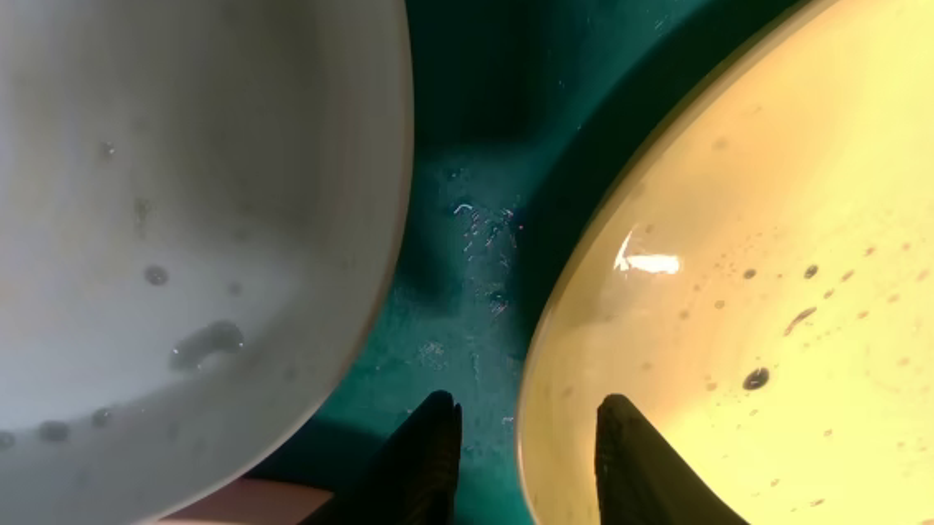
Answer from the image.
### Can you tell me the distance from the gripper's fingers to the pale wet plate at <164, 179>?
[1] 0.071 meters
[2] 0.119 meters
1

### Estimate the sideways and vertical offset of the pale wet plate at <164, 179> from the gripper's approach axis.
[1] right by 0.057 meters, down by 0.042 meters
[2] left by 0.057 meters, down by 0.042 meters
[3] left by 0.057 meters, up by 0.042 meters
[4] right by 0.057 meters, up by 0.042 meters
3

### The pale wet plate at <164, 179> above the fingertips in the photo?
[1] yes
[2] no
1

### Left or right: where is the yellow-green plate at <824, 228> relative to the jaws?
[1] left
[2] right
2

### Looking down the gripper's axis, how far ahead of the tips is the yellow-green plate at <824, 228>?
0.017 meters

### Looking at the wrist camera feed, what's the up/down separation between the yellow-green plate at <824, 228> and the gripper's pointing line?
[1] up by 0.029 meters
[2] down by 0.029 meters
1

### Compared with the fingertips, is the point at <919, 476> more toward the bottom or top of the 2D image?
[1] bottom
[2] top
1

